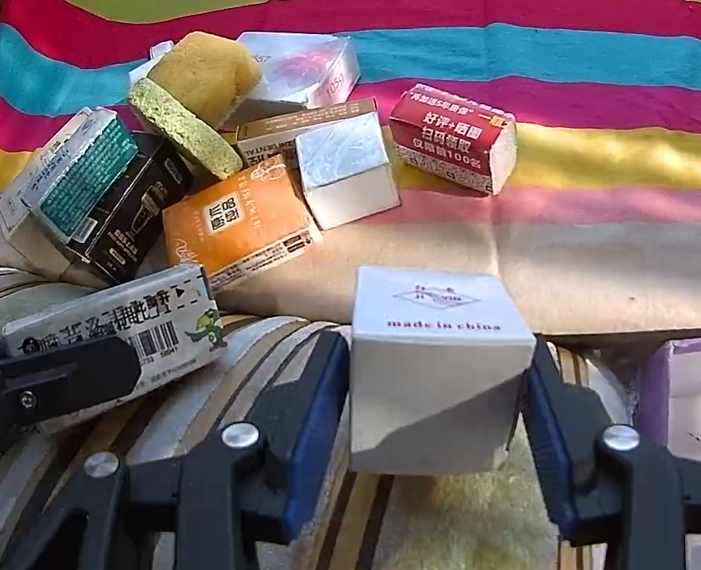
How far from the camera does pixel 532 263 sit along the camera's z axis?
0.21 metres

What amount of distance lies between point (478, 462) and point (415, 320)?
0.04m

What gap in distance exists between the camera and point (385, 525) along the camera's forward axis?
117mm

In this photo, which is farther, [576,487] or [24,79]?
[24,79]

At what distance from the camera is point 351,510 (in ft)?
0.39

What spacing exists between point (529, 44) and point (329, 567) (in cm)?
31.9

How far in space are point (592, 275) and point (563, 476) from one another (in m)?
0.16

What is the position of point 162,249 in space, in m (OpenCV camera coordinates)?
(-0.110, -0.017, 0.268)

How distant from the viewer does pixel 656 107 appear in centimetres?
23.8

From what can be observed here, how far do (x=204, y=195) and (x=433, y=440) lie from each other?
0.593 feet

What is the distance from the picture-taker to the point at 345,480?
0.13m

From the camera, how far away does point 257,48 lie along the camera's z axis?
0.28m

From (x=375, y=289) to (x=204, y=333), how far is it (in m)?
0.07

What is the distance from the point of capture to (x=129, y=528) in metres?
0.07

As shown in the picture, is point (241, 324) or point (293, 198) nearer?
point (241, 324)

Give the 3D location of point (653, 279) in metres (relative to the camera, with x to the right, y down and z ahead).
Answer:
(0.139, 0.001, 0.195)

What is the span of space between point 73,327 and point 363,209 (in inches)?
5.97

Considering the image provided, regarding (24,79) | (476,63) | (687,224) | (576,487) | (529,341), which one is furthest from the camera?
(24,79)

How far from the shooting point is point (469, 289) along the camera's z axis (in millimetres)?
124

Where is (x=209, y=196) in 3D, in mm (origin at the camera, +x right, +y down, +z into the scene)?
(-73, -43, 240)

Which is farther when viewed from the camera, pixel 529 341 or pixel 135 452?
pixel 135 452

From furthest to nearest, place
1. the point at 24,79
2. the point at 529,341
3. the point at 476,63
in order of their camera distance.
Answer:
1. the point at 24,79
2. the point at 476,63
3. the point at 529,341

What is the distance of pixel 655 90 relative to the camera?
245 millimetres
